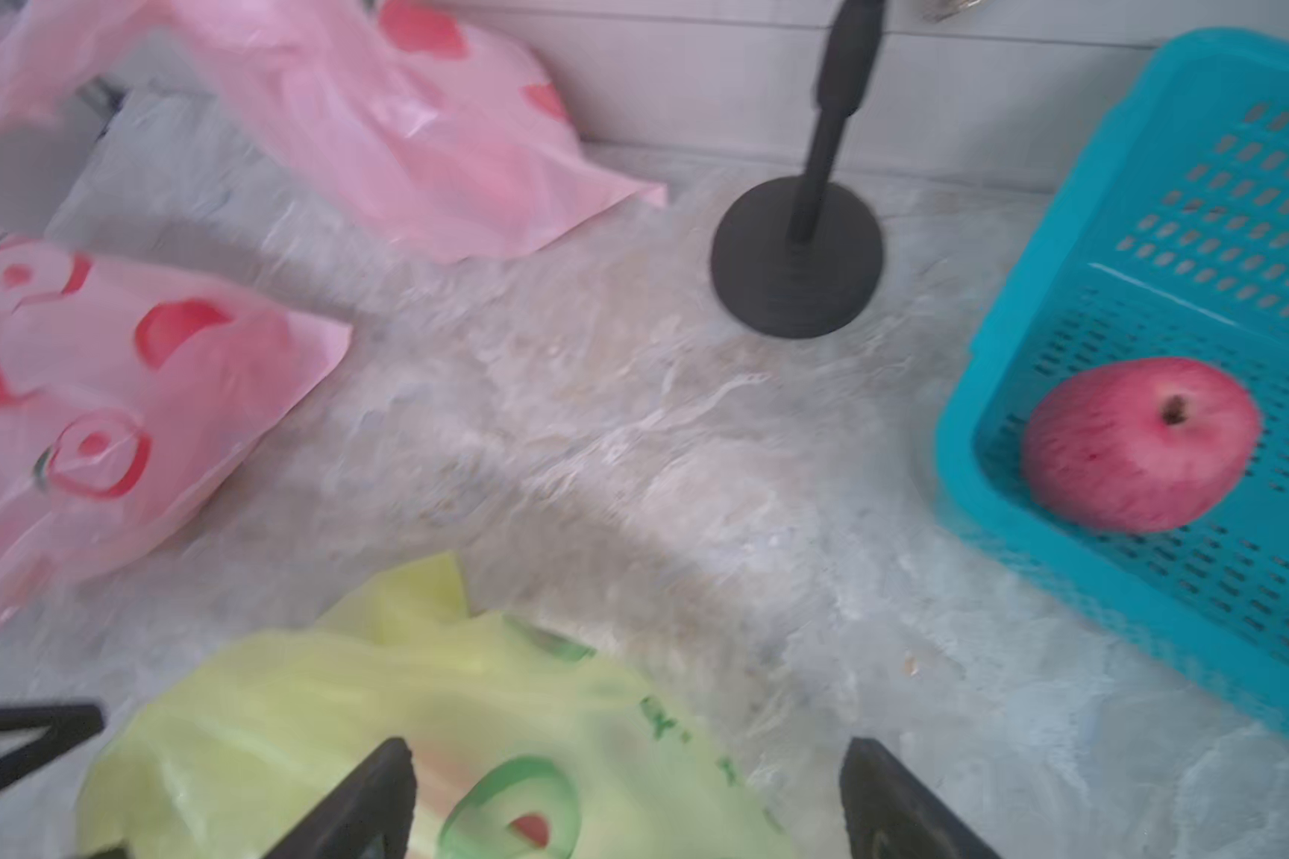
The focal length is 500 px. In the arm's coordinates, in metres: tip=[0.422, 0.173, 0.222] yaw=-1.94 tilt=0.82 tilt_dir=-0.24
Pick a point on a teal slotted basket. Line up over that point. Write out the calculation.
Teal slotted basket: at (1197, 244)
Going straight down, the gripper lands at: (679, 693)
Gap right in the image ~ 0.300 m
Gap up in the image ~ 0.227 m
Image right, in the arm's axes = (cos(yaw), sin(yaw)) = (cos(-1.94), sin(-1.94)) = (-0.361, -0.933)
Image up, in the arm's axes = (-sin(yaw), cos(yaw)) = (0.933, -0.361)
Move = gap right * image right + gap up * image up = 0.300 * (-0.361, -0.933) + 0.227 * (0.933, -0.361) = (0.103, -0.362) m
New position = tip + move = (0.422, 0.173) + (0.103, -0.362) = (0.525, -0.189) m
Length of the move = sqrt(0.103**2 + (-0.362)**2) = 0.376 m
Already lined up (within 0.02 m)? 0.376 >= 0.02, so no
